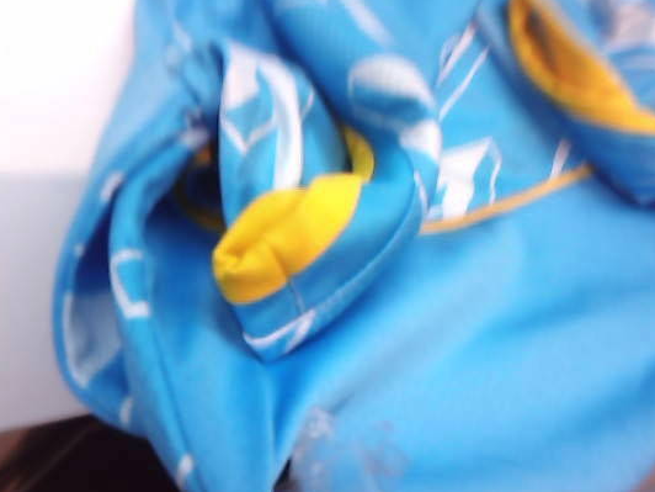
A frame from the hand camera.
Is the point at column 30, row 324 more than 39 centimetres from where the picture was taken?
no
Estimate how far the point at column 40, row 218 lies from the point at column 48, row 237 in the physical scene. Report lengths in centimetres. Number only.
0.6
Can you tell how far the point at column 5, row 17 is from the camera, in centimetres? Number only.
16.9
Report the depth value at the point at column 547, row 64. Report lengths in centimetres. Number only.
27.0
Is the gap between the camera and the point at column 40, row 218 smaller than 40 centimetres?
yes
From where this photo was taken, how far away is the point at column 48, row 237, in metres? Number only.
0.173
